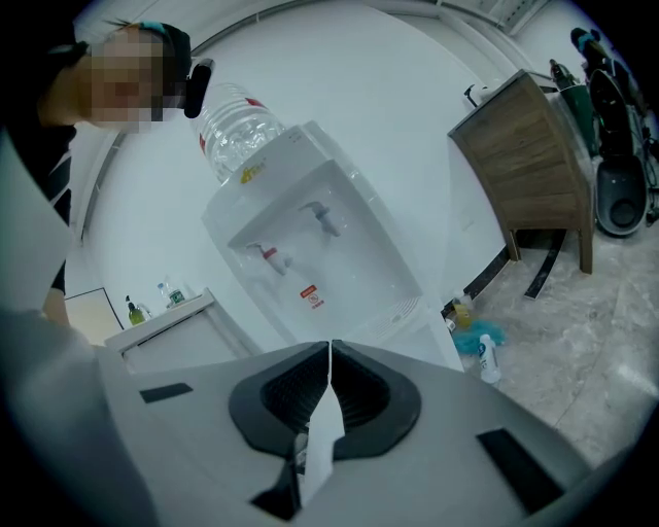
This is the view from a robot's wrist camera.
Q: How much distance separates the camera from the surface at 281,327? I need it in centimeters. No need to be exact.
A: 27 cm.
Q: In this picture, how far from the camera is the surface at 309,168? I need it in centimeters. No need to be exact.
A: 23 cm.
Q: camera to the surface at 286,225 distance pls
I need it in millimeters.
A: 267 mm.
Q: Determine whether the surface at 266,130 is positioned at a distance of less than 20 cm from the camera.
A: No.
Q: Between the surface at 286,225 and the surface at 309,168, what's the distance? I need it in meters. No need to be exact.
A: 0.11 m.
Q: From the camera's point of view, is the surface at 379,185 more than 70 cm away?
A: No.
